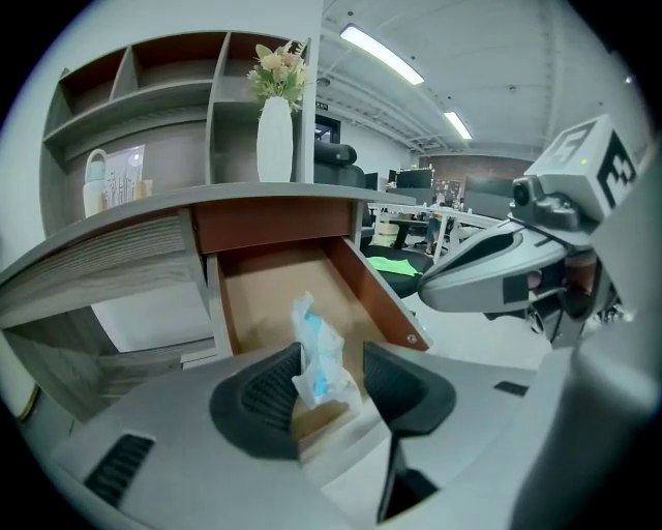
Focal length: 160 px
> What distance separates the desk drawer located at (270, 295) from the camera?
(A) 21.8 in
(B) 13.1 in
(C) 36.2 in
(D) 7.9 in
D
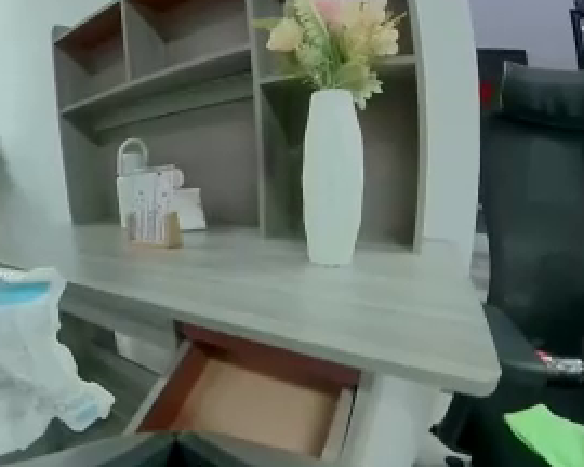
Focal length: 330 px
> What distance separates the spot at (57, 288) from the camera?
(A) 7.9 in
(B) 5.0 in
B
